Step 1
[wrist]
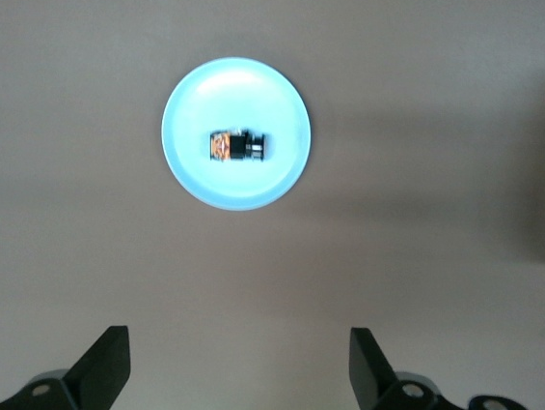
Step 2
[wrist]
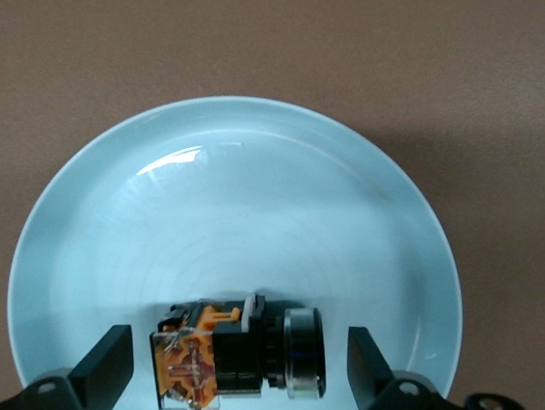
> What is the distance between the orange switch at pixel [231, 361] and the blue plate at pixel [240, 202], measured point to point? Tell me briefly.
Straight line: 0.06 m.
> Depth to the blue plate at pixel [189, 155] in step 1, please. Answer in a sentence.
I'd estimate 0.48 m.
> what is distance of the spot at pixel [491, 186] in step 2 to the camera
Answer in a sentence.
The camera is 0.16 m from the spot at pixel [491, 186] in step 2.
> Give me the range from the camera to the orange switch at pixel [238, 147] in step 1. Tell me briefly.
Roughly 0.45 m.
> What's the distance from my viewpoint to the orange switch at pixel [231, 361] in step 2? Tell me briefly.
0.14 m, roughly.
